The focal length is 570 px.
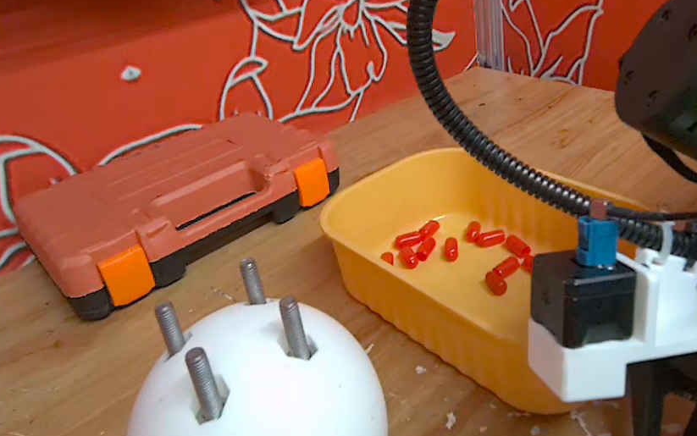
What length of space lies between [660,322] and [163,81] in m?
0.60

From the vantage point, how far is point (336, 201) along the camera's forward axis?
0.46m

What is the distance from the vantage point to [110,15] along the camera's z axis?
611 mm

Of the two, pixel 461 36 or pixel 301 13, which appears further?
pixel 461 36

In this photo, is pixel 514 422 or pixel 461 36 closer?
pixel 514 422

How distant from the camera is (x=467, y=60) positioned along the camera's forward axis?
964mm

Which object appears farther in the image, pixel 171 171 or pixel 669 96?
pixel 171 171

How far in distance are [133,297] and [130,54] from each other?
27.2 centimetres

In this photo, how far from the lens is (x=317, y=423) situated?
0.773ft

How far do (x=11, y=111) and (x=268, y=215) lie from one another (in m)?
0.26

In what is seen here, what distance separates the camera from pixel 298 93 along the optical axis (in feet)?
2.54

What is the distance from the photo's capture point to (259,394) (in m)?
0.23

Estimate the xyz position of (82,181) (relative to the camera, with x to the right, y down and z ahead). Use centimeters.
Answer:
(-26.2, -3.7, 60.0)

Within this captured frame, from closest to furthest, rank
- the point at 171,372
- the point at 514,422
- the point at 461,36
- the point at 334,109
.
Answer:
1. the point at 171,372
2. the point at 514,422
3. the point at 334,109
4. the point at 461,36

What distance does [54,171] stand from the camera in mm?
620

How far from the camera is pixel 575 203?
180 millimetres

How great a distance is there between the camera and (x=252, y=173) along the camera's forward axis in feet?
1.87

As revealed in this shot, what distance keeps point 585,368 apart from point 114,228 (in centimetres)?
41.8

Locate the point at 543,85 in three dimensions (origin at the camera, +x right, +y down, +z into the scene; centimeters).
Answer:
(28.4, -18.2, 78.9)

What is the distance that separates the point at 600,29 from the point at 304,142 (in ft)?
1.68

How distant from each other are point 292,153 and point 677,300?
43.1 cm

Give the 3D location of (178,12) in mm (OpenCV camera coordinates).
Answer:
(-188, -219, 649)

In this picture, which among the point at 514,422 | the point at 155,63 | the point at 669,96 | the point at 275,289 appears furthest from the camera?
the point at 155,63
